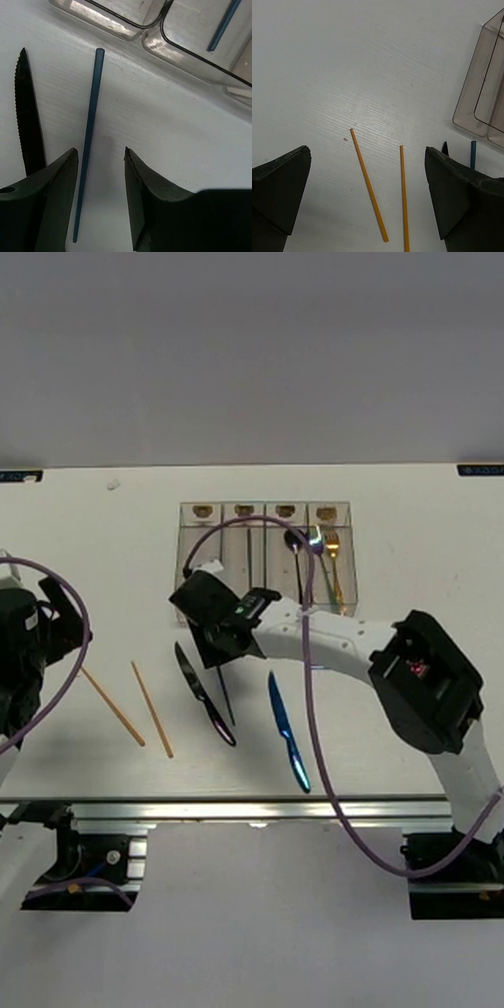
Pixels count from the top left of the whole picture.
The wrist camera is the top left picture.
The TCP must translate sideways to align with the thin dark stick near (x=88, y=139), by 1.2 cm to the left.
